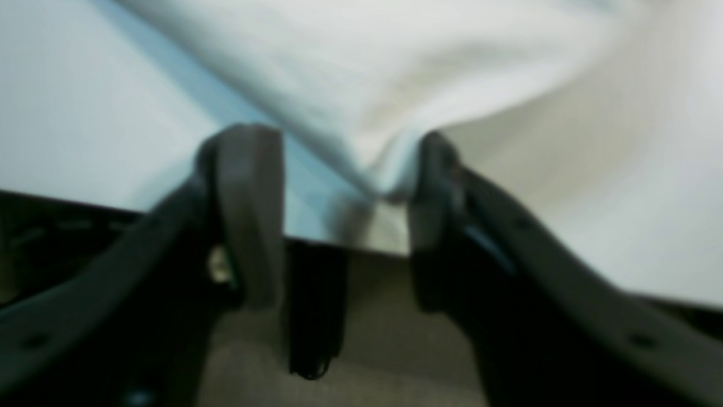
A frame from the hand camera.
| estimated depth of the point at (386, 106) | 11.3 cm |
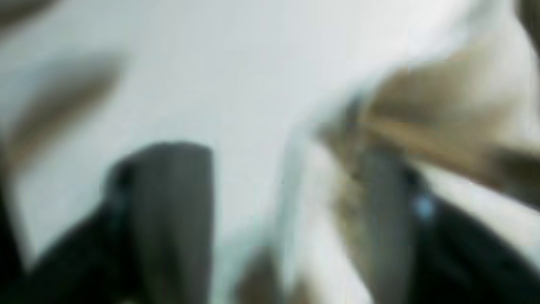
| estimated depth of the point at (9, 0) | 28.6 cm |
